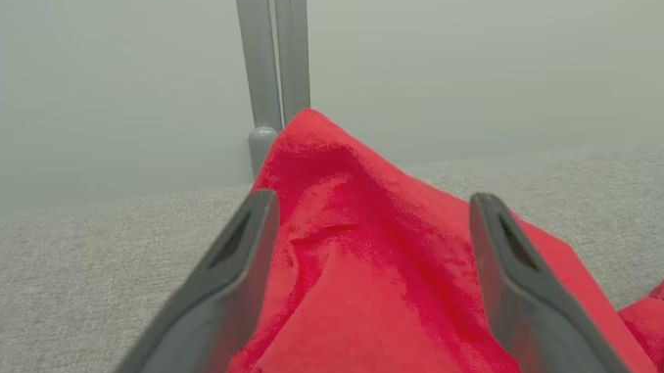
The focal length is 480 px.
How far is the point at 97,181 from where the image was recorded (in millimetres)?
628

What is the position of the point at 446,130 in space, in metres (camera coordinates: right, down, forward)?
(0.159, -0.078, 0.652)

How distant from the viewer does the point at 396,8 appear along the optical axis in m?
0.538

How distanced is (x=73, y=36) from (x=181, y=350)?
0.543 meters

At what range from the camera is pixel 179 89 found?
567 mm

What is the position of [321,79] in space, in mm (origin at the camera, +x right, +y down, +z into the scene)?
(-11, -131, 583)

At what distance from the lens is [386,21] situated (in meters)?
0.547

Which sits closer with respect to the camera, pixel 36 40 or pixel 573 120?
pixel 36 40

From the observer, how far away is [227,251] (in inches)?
3.50

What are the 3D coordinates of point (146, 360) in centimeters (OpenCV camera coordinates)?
(-2.6, 2.4, 6.8)

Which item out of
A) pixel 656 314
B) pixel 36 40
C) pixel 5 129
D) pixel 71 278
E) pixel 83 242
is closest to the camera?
pixel 656 314

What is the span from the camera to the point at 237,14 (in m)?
0.522

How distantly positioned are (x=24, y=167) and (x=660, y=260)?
0.665 meters

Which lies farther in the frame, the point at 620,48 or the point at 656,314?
the point at 620,48

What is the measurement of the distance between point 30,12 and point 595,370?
0.589 metres

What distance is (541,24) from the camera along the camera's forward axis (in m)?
0.571

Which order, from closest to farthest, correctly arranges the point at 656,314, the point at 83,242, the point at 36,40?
the point at 656,314, the point at 83,242, the point at 36,40

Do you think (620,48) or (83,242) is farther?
(620,48)

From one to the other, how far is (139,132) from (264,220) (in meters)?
0.551

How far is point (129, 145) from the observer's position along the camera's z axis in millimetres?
603

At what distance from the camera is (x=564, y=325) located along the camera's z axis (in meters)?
0.071

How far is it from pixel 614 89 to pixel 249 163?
0.517m

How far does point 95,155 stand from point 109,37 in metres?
0.157
